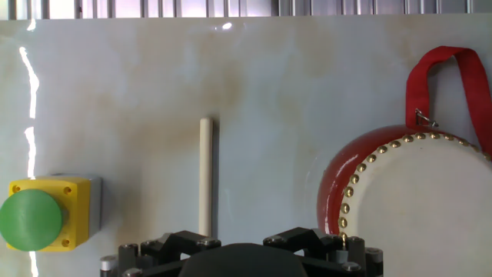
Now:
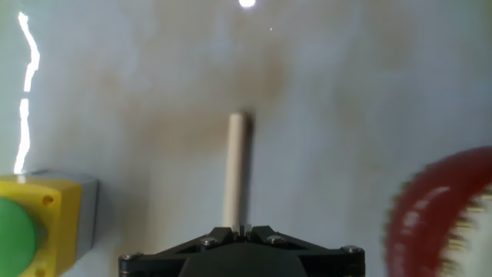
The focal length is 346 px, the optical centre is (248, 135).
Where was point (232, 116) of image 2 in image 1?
[202, 120]
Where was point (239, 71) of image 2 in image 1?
[204, 87]
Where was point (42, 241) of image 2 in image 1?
[65, 219]
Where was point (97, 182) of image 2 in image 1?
[101, 179]
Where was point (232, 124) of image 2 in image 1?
[202, 126]
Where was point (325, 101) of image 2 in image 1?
[270, 105]
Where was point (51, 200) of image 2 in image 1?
[70, 190]
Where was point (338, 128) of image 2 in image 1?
[282, 124]
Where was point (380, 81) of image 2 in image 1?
[310, 88]
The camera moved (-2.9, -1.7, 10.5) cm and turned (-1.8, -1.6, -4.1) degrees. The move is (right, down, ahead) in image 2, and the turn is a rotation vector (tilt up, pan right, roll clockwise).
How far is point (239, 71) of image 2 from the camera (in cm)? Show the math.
Match in image 1: (204, 87)
Lens distortion: small
Corrected for the turn = (204, 87) rotated by (1.8, 1.6, 4.1) degrees = (218, 73)
Parallax in x = 218 - 239 = -21 px
Pixels from centre = 218 - 248 = -30 px
Depth = (focal length * move right - pixels from centre * move ahead) / parallax = (346 * (-2.9) - (-30) * 10.5) / (-21) = (-1003.4 - (-315)) / (-21) = -688.4 / (-21) = 32.8 cm
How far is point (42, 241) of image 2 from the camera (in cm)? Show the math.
Match in image 1: (65, 219)
Lens distortion: small
Corrected for the turn = (65, 219) rotated by (1.8, 1.6, 4.1) degrees = (73, 194)
Parallax in y = 194 - 241 = -47 px
Pixels from centre = 194 - 135 = 59 px
Depth = (focal length * move down - pixels from centre * move ahead) / parallax = (346 * (-1.7) - 59 * 10.5) / (-47) = (-588.2 - 619.5) / (-47) = -1207.7 / (-47) = 25.7 cm
